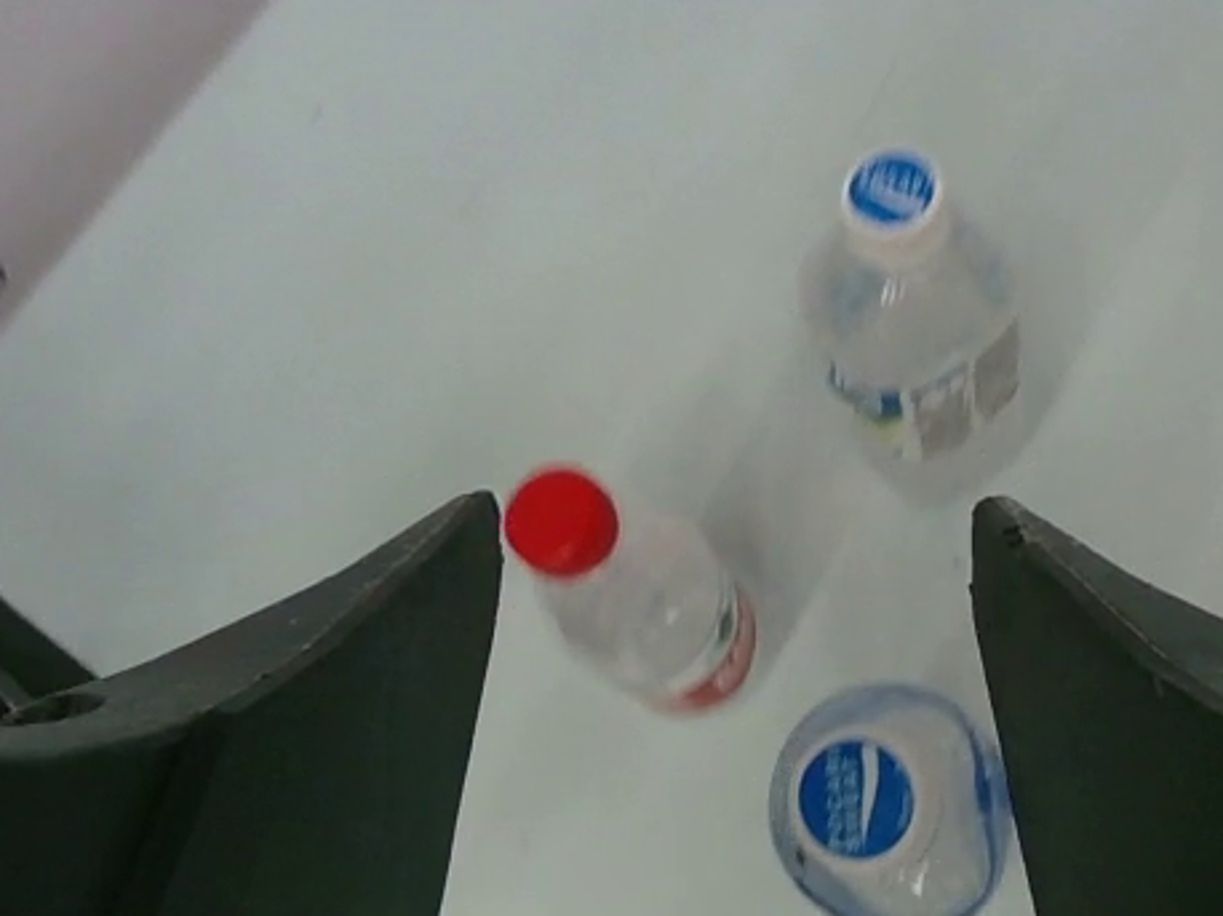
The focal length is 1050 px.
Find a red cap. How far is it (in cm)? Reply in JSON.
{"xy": [559, 519], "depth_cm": 30.0}
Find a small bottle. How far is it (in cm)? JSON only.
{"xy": [636, 591], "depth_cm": 33.7}
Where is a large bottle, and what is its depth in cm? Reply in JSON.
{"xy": [903, 292], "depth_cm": 31.5}
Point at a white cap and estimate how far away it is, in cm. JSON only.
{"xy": [898, 220], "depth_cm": 29.2}
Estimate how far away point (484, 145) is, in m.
0.608
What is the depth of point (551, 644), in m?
0.472
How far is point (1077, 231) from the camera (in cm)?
49.5
